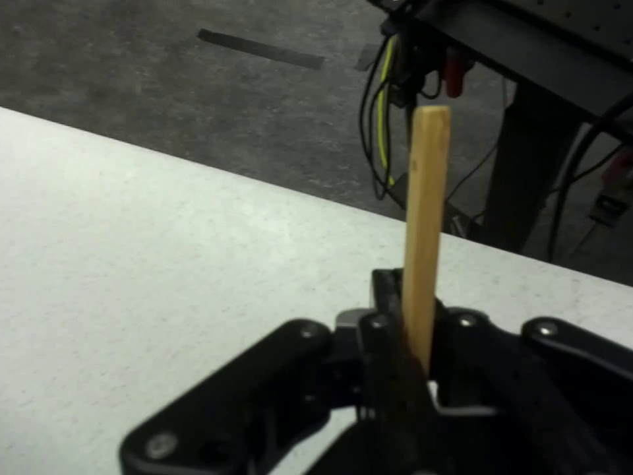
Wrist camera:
Input: For pixel (29, 346) and pixel (297, 49), whose distance to the camera is larger? Tell me briefly.
Output: Between pixel (29, 346) and pixel (297, 49), the object deeper in the scene is pixel (297, 49).
Input: please estimate depth for pixel (300, 240)
Use millimeters. Tell me briefly.
Output: In camera coordinates, pixel (300, 240) has a depth of 366 millimetres.
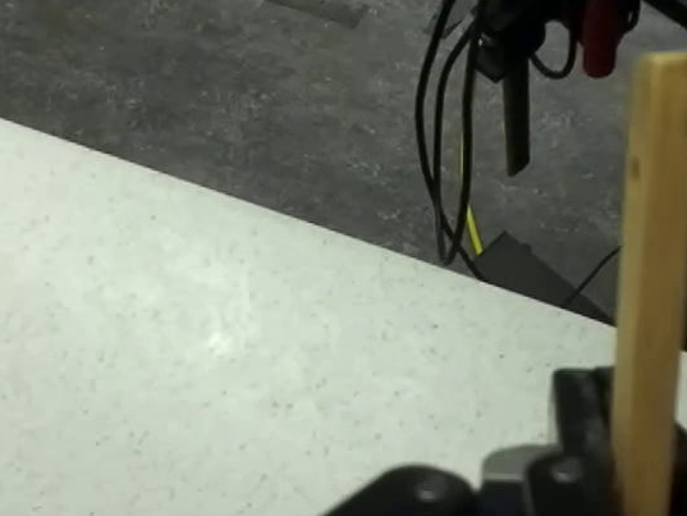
Input: For pixel (196, 450) and pixel (671, 296), whose distance to the camera is larger? Tell me briefly.
Output: Between pixel (196, 450) and pixel (671, 296), the object deeper in the scene is pixel (196, 450).
Input: please estimate depth for pixel (374, 506)
Use millimeters. Tell me briefly.
Output: In camera coordinates, pixel (374, 506) has a depth of 116 millimetres.
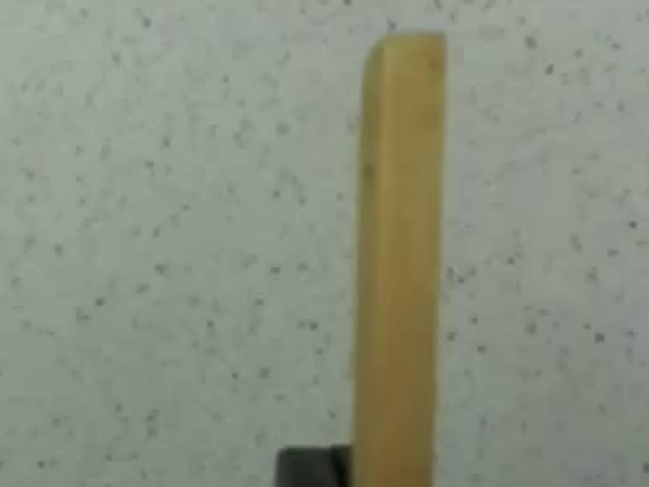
Input: please estimate depth for pixel (510, 10)
Use millimeters. Tell me briefly.
Output: In camera coordinates, pixel (510, 10) has a depth of 237 millimetres.
